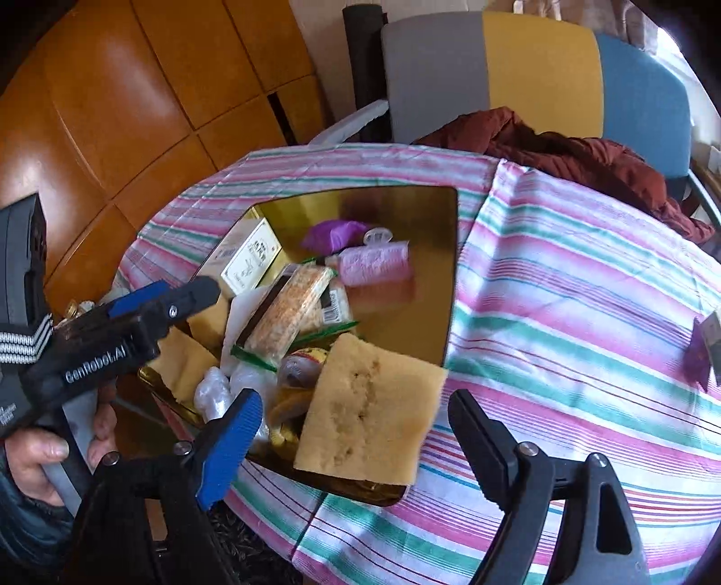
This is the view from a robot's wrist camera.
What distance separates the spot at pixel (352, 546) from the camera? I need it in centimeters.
14.5 cm
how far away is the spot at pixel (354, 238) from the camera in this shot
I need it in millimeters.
302 mm
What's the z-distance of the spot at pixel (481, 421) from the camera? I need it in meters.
0.085 m
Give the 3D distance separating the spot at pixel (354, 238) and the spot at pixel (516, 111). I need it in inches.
30.9 in
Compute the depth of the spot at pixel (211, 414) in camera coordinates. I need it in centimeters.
17.8 cm
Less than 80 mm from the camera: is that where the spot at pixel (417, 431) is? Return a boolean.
false
